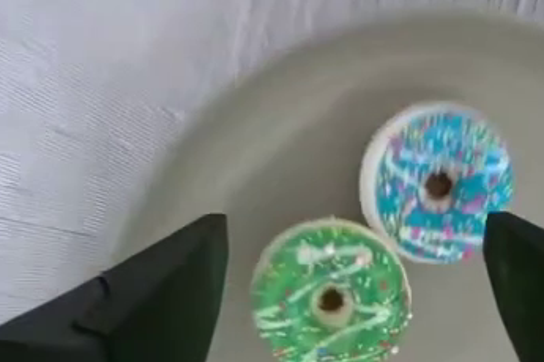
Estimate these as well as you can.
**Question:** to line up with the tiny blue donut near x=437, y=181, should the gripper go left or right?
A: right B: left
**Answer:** A

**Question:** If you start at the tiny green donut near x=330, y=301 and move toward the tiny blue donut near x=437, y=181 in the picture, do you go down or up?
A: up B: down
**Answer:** A

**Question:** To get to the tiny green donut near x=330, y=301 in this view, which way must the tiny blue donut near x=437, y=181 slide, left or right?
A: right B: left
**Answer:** B

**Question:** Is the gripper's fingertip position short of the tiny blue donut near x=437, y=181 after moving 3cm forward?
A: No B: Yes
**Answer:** B

